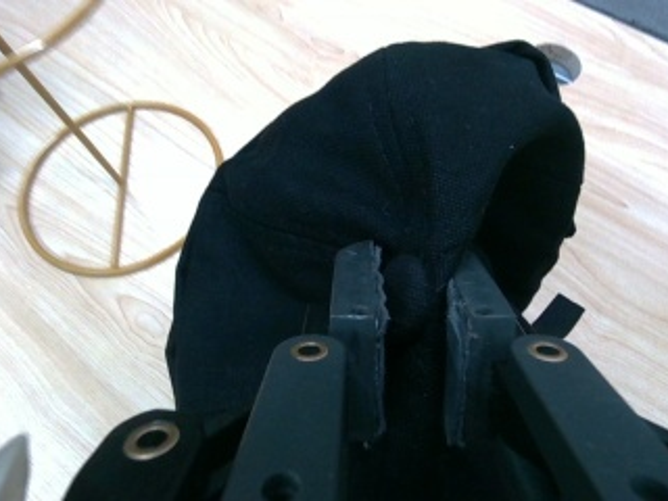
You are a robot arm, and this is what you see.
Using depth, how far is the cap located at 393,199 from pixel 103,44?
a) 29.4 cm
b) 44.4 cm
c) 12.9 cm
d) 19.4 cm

b

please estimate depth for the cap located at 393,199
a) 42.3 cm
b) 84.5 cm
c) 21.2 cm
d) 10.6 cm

d

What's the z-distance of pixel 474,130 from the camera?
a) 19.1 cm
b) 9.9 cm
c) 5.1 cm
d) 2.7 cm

b

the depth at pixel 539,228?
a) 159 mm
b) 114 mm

a

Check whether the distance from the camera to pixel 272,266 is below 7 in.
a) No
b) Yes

b

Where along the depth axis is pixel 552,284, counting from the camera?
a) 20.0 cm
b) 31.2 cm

b

